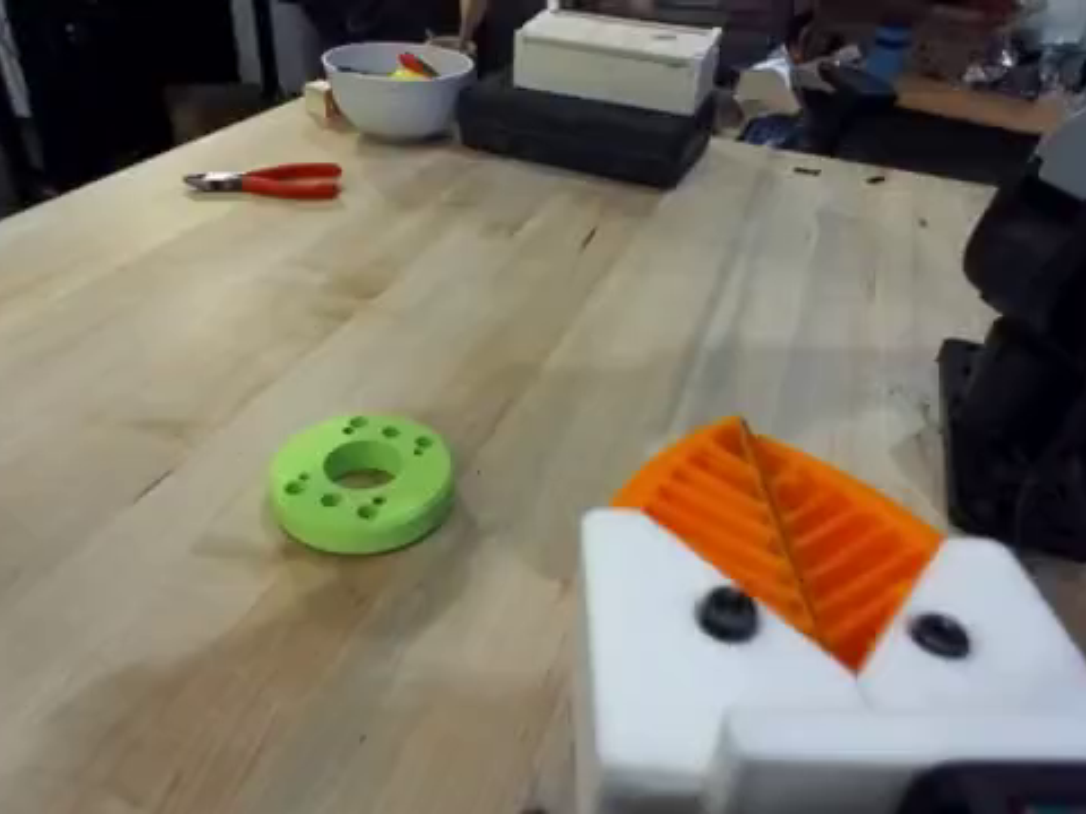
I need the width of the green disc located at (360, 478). 8.4 centimeters
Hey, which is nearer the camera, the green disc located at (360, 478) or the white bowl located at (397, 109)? the green disc
